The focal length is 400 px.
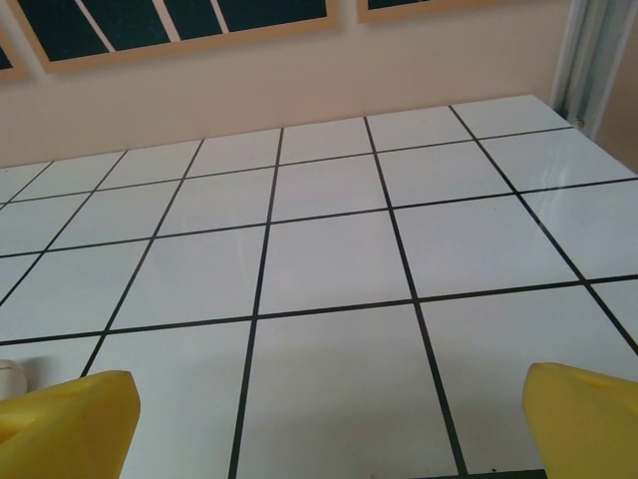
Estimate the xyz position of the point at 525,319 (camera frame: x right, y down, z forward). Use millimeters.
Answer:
(115, 42, 217)

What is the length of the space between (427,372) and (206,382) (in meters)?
0.118

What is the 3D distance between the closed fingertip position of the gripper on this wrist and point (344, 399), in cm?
11.2

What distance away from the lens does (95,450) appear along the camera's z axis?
7.8 cm

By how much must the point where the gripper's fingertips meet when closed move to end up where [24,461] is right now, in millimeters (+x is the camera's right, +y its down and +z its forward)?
(-48, -1, -32)

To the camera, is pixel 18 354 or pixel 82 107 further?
pixel 82 107

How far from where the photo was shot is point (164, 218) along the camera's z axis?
354 mm

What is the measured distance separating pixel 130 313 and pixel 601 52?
1.652 feet

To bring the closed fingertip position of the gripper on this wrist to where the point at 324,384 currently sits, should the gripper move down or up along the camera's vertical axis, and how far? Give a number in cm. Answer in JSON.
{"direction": "down", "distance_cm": 3.9}

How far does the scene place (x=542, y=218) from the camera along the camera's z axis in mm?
282

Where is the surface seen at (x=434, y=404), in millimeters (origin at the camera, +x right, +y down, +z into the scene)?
(55, 77, 188)

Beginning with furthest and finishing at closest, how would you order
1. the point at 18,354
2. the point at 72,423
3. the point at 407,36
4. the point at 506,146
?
the point at 407,36
the point at 506,146
the point at 18,354
the point at 72,423

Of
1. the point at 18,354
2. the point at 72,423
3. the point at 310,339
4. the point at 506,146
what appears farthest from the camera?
the point at 506,146

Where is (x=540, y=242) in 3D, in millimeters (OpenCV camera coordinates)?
(149, 0, 263)

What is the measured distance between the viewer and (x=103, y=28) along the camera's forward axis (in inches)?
16.23

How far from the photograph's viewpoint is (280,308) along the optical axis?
249 mm

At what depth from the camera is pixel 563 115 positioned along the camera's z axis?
17.47 inches

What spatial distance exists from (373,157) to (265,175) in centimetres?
10.8

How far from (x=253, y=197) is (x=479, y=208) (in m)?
0.193

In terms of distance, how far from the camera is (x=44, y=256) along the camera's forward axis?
1.092ft

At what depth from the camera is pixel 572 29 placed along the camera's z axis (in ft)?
1.361

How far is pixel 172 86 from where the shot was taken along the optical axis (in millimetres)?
449

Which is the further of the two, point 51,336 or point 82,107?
point 82,107

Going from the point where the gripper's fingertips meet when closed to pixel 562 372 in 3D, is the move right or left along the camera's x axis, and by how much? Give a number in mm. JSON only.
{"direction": "right", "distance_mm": 48}

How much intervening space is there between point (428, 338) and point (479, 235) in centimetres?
10.0

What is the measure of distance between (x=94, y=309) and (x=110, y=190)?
0.185m

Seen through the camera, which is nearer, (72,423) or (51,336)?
(72,423)
